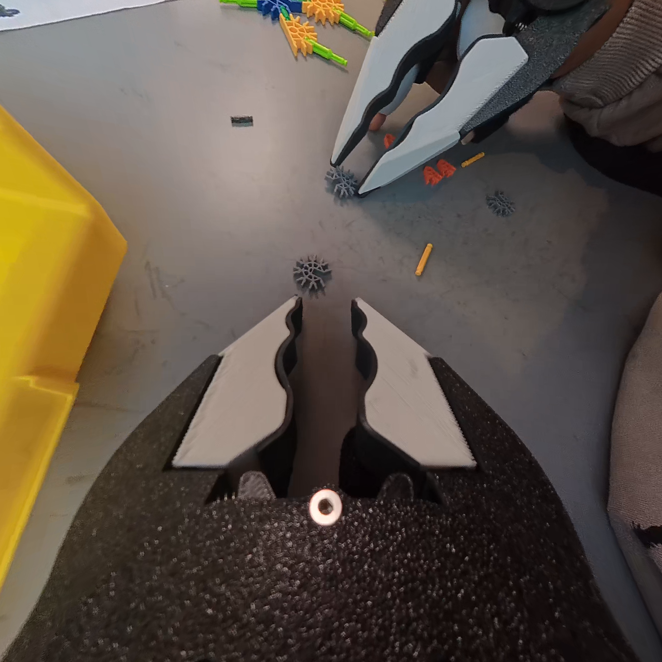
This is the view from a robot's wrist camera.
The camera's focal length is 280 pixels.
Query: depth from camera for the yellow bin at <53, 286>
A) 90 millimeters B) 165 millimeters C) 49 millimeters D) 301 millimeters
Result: A
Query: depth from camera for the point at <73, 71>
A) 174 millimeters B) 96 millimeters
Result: A
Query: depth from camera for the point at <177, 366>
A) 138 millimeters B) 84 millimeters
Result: A
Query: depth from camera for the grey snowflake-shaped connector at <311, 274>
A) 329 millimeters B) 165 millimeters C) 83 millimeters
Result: B
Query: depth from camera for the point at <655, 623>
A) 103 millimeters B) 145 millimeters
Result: B
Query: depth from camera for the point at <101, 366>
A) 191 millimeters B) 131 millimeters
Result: B
